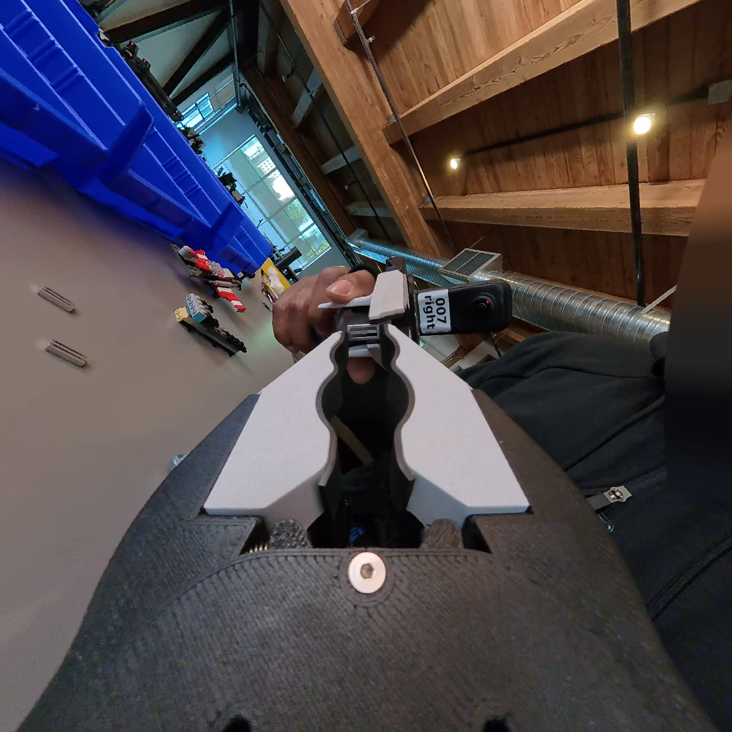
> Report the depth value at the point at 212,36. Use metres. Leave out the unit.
4.9
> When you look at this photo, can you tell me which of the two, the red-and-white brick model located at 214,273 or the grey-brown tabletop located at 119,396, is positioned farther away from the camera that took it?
red-and-white brick model
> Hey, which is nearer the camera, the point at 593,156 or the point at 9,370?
point at 9,370
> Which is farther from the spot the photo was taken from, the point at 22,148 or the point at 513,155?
point at 513,155
